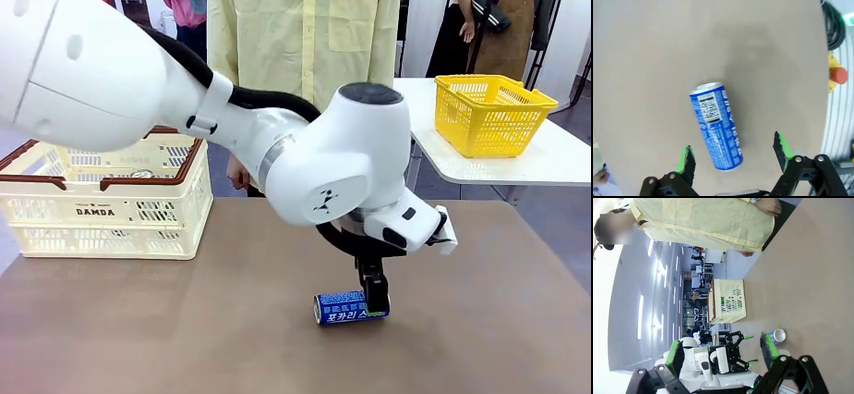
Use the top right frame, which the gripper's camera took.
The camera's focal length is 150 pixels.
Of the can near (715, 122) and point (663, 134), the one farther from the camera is point (663, 134).
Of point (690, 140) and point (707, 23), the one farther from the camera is point (690, 140).
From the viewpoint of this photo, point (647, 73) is 9.8 inches away.
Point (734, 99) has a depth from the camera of 9.6 inches.
